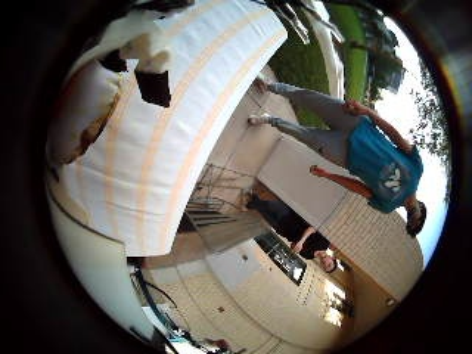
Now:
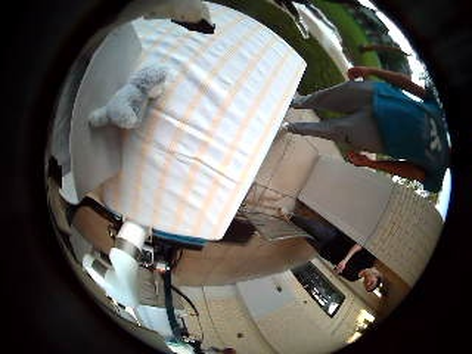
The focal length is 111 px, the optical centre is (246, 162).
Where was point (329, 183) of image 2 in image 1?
[288, 166]
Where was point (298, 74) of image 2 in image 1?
[271, 46]
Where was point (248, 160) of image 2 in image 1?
[171, 191]
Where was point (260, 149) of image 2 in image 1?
[187, 175]
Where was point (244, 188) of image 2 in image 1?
[175, 217]
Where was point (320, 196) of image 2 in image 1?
[278, 178]
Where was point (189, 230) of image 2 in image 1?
[137, 252]
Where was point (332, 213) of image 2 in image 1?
[289, 195]
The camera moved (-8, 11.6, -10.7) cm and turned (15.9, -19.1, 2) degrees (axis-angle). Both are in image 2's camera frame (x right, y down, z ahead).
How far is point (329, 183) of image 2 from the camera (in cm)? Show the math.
In image 1: (288, 166)
Lens distortion: too large to triangulate
Depth ≈ 126.9 cm
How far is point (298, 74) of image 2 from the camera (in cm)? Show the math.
In image 1: (271, 46)
Lens distortion: too large to triangulate
Depth ≈ 28.7 cm
